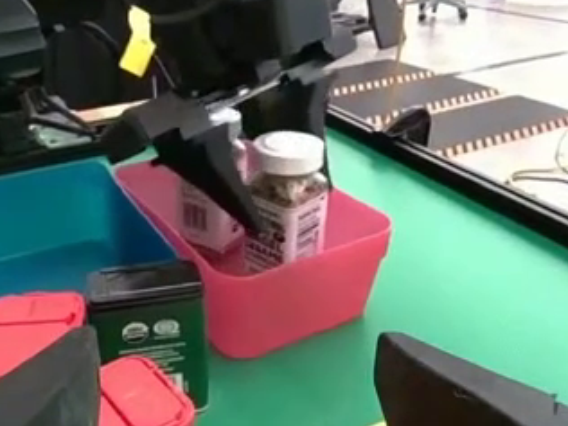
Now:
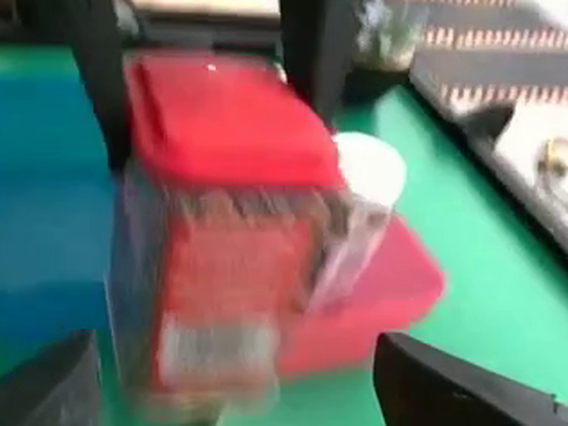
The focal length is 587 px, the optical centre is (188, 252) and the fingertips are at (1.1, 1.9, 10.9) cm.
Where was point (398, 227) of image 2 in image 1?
[338, 195]
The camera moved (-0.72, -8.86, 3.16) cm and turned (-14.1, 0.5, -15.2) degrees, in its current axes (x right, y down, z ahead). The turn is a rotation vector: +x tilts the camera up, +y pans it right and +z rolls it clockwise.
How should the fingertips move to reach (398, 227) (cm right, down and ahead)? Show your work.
In image 1: (338, 195)
Lens distortion: small
Corrected for the turn = (338, 195) rotated by (14.1, -0.5, 15.2) degrees = (369, 88)
Parallax in y = 88 - 227 = -139 px
Pixels from centre = 88 - 252 = -164 px
Depth = (focal length * move down - pixels from centre * move ahead) / parallax = (587 * (-8.86) - (-164) * 3.16) / (-139) = (-5200.82 - (-518.24)) / (-139) = -4682.58 / (-139) = 33.7 cm
Right of the camera = (x - centre x) * depth / focal length = (398 - 188) * 33.7 / 587 = 12.1 cm
Down from the camera = (y - centre y) * depth / focal length = (227 - 252) * 33.7 / 587 = -1.4 cm
Offset = (right, down, depth) - fingertips = (12.1, -1.4, 33.7) - (1.1, 1.9, 10.9) = (11.0, -3.3, 22.8) cm
Is that point where the fingertips would close? no
